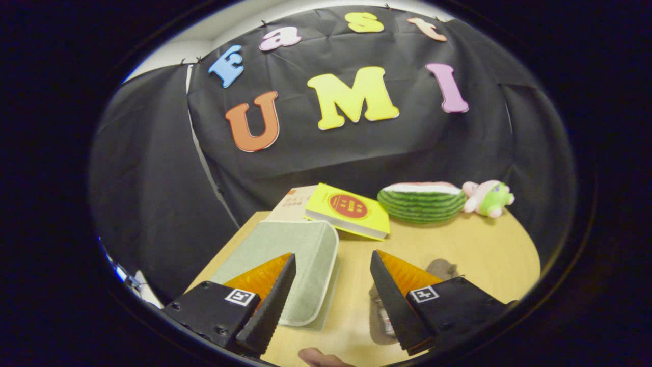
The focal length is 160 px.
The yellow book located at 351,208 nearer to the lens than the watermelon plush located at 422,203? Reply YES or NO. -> NO
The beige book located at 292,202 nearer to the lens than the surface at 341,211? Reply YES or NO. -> NO
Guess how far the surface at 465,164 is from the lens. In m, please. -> 0.600 m
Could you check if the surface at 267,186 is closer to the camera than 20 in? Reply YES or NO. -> NO
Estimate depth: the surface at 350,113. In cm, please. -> 63.3 cm
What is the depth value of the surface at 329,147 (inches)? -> 27.7 in
